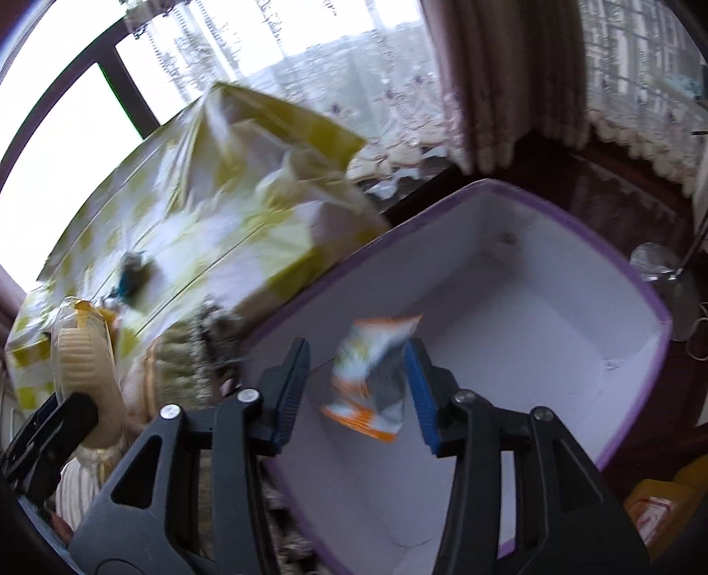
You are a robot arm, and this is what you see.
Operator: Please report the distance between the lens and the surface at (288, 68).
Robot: That's 629 millimetres.
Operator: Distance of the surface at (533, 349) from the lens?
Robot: Depth: 242 millimetres.
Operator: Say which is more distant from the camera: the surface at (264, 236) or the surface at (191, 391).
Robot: Looks like the surface at (264, 236).
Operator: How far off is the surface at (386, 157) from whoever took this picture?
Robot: The surface at (386, 157) sits about 1002 millimetres away.
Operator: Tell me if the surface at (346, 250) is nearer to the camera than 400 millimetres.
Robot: Yes.
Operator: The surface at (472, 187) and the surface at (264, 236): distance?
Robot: Estimated: 215 millimetres.
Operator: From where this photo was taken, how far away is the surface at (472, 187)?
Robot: The camera is 252 millimetres from the surface at (472, 187).
